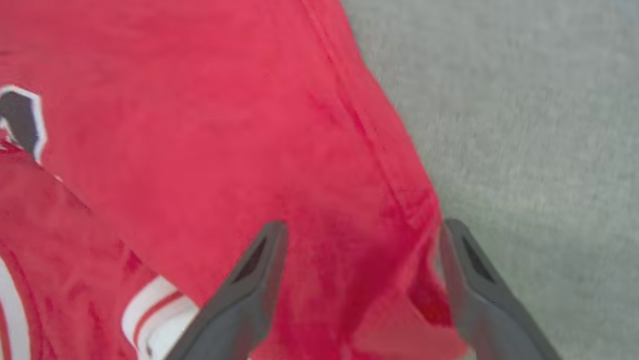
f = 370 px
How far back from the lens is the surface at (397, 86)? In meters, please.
Roughly 0.173 metres from the viewpoint.
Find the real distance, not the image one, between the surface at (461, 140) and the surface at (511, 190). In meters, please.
roughly 0.030 metres
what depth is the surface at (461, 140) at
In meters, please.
Looks like 0.163 metres.
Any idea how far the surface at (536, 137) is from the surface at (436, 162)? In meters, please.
About 0.045 metres apart.
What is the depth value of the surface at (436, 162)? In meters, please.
About 0.164 metres.
